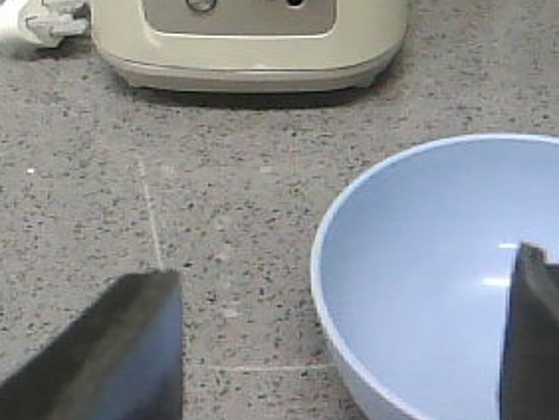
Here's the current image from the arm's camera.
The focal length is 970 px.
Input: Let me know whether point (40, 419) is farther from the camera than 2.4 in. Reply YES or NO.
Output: YES.
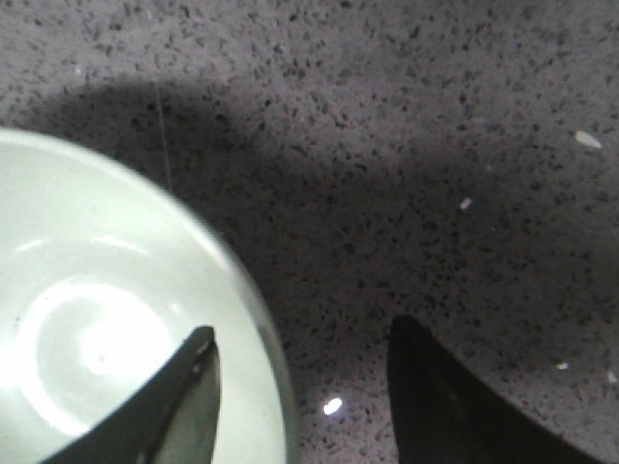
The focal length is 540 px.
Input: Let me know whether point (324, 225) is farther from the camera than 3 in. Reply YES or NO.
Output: YES.
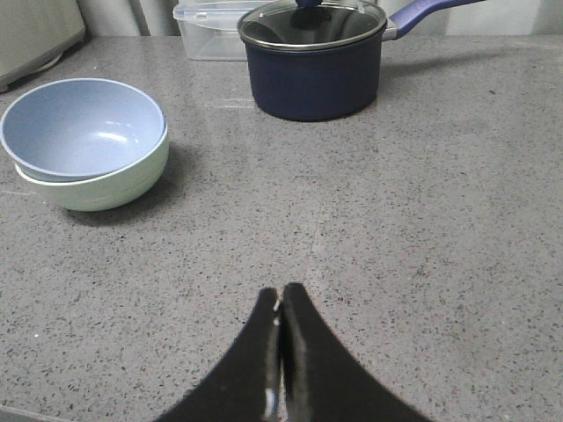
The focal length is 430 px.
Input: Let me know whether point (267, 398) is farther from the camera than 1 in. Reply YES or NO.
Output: YES.
